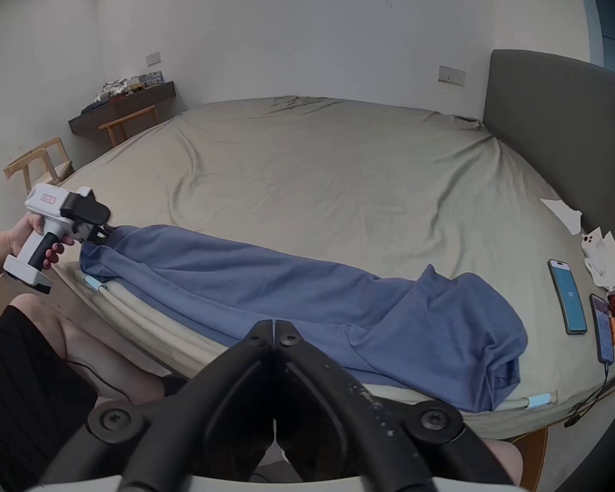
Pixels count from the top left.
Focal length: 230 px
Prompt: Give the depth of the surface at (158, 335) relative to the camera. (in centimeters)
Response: 24.0 cm

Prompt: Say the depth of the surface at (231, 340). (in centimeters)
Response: 23.8 cm

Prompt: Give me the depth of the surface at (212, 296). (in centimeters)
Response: 26.9 cm

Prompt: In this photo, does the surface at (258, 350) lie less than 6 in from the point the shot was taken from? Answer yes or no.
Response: Yes

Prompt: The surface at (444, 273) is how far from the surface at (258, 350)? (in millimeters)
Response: 323 mm

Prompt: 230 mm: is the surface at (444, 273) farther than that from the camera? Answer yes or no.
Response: Yes

